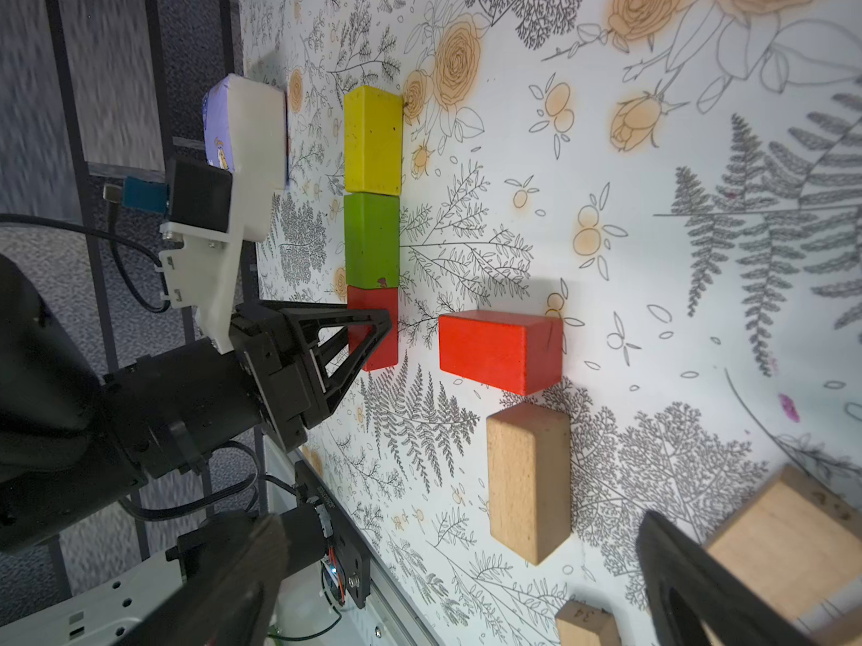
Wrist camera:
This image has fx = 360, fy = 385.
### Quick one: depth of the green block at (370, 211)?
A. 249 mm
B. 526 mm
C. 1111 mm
A

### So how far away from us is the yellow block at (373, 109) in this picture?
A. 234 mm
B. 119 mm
A

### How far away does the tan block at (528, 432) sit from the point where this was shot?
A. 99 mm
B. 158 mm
B

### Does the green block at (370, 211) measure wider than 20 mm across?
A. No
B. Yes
B

